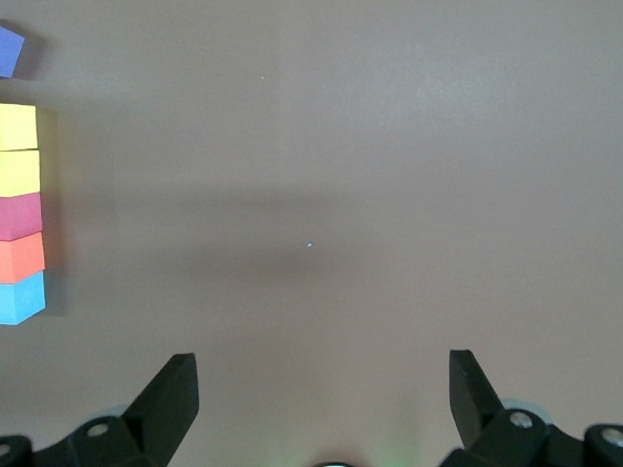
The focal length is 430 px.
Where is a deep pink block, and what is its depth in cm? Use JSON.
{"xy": [19, 213], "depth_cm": 58.7}
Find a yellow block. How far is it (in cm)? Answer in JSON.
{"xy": [16, 128], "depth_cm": 57.2}
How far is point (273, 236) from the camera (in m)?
0.64
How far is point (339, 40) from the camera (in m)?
0.59
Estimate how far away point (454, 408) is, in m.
0.17
